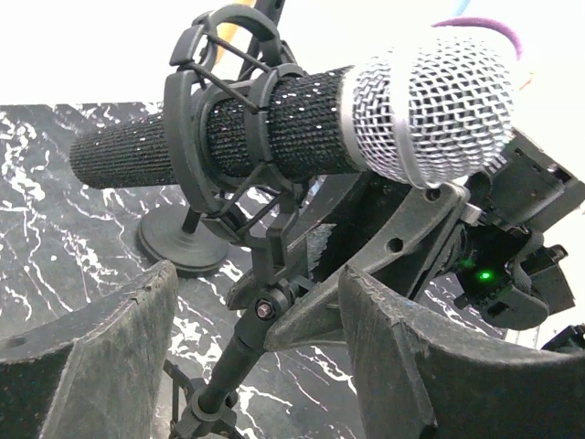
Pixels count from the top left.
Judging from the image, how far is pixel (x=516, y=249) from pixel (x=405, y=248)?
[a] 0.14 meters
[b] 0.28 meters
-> [a]
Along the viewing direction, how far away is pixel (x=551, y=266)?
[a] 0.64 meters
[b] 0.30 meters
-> [b]
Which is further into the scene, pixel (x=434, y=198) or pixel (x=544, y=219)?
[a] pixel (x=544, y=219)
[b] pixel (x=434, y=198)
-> [a]
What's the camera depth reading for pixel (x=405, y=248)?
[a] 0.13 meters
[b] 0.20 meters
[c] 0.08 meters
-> [b]
